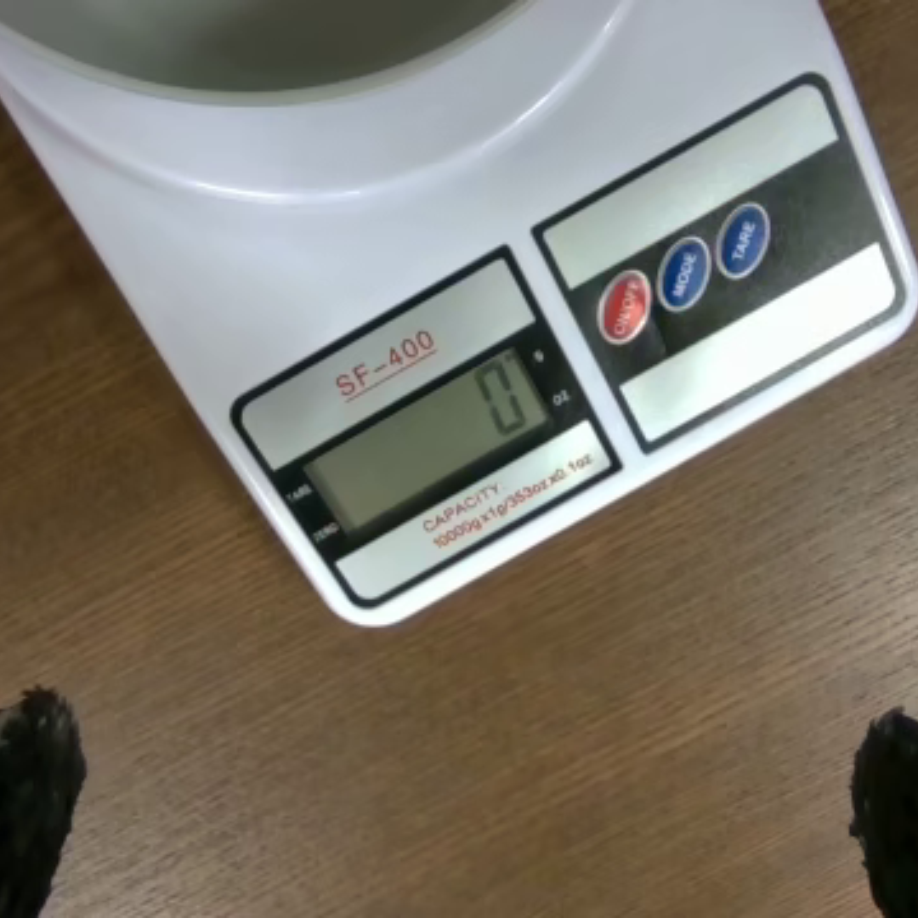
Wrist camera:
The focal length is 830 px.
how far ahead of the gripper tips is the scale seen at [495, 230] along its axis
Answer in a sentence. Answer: Ignoring sideways offset, the scale seen at [495, 230] is ahead of the fingertips along the gripper's pointing direction by 103mm.
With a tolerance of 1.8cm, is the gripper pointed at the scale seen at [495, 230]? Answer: No.
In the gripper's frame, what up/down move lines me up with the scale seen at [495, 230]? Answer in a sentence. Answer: The gripper's vertical error to the scale seen at [495, 230], expressed in its own frame, is 40mm up.
